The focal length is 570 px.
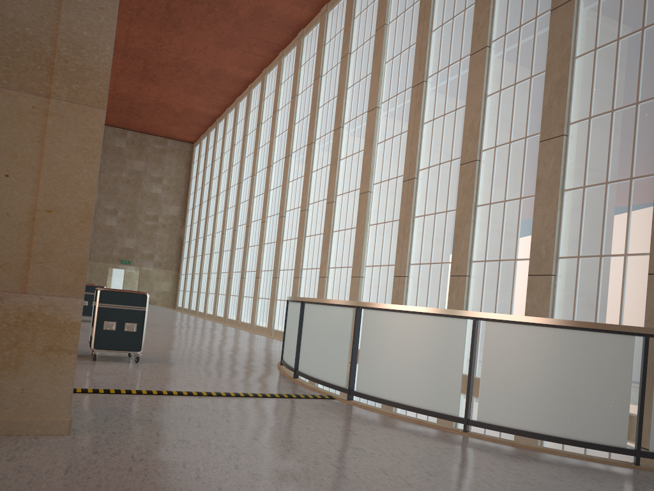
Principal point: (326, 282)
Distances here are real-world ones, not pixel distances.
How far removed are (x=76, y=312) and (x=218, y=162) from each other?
44.7 m

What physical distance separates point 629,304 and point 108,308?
11.1m

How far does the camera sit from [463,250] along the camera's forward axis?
1709 centimetres

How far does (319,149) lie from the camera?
28635mm

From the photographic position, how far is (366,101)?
80.3 feet

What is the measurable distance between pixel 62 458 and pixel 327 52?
27580mm

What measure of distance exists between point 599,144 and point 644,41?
7.54 feet

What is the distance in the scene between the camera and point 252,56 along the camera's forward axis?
1454 inches

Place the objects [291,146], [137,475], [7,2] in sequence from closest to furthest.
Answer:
[137,475] < [7,2] < [291,146]

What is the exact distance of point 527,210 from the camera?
49.4ft

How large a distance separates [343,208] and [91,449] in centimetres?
2060

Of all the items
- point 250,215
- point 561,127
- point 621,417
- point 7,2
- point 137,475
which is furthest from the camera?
point 250,215

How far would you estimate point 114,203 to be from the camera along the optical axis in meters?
56.8

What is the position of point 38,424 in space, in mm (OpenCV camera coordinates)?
(-2999, 1478, 5878)

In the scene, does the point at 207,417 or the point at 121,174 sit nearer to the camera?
the point at 207,417

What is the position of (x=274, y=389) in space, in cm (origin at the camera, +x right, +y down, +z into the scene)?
(-97, 198, 1054)

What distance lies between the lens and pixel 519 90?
15.9m

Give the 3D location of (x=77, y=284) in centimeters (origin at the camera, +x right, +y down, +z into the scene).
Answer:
(-267, 2, 605)

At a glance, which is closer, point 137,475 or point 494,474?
point 137,475

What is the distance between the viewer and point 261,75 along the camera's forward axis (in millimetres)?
39434

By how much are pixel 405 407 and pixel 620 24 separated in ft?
34.4

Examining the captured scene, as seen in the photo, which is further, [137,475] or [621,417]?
[621,417]

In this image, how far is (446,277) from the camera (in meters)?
18.0
